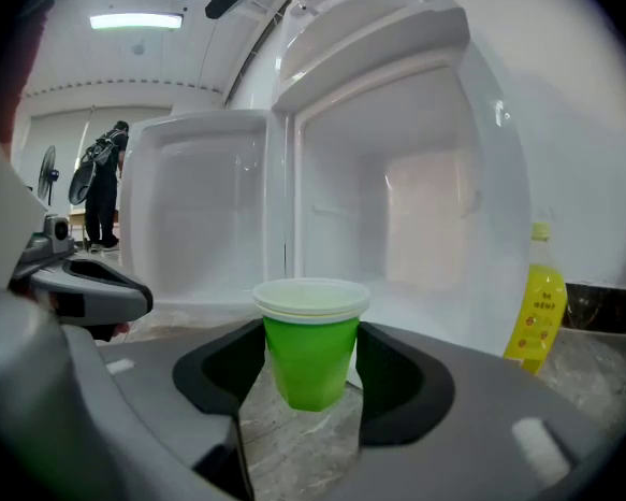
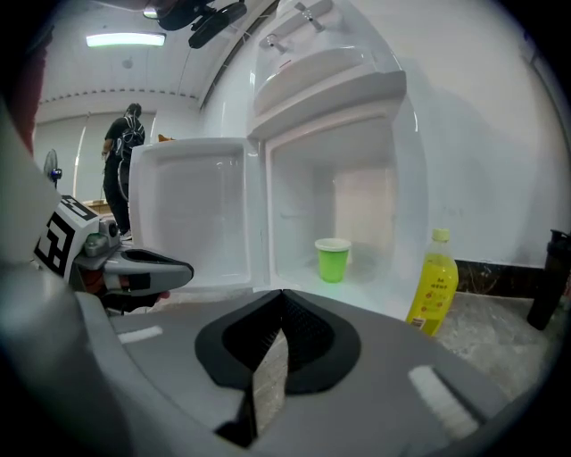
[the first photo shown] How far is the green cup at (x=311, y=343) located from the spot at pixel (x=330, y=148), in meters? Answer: 0.306
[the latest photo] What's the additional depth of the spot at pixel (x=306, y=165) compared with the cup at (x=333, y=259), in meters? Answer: 0.109
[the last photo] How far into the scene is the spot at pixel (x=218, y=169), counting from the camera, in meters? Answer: 0.283
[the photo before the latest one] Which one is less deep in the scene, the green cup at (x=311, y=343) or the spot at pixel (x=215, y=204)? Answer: green cup at (x=311, y=343)
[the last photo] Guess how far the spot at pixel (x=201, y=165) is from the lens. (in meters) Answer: 0.272
